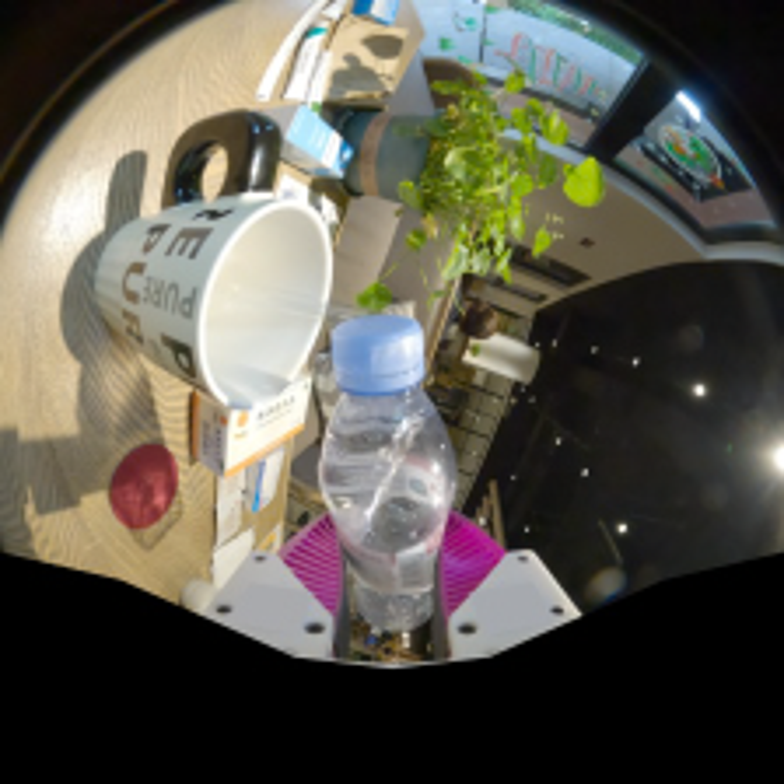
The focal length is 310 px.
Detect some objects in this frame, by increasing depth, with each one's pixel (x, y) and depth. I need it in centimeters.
1. green potted plant: [470, 169]; 22.2 cm
2. cardboard box: [225, 442]; 23.4 cm
3. cardboard box: [292, 183]; 24.3 cm
4. cardboard box: [369, 229]; 97.1 cm

